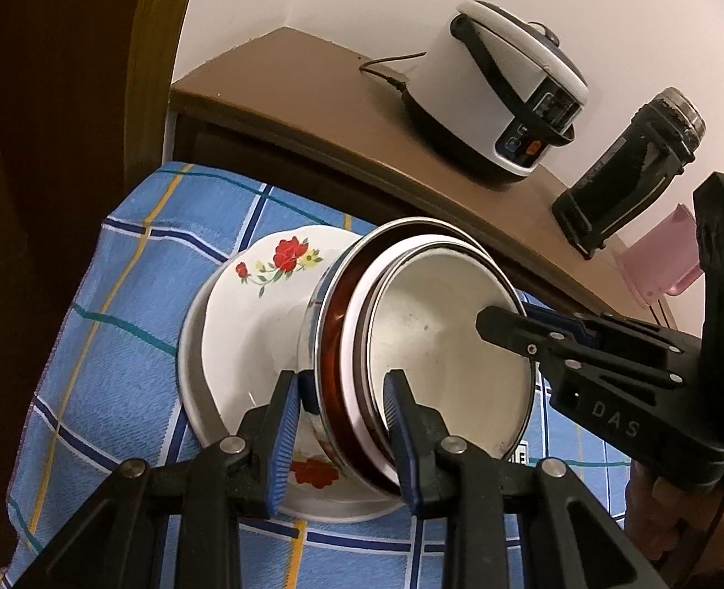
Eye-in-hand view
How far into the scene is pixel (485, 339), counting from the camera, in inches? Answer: 6.8
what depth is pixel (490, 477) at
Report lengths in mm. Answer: 64
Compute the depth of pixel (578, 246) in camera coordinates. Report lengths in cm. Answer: 46.3
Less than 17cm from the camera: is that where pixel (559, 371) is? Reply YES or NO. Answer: YES
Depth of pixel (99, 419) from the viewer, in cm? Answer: 13.3
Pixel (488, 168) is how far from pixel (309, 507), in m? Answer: 0.390
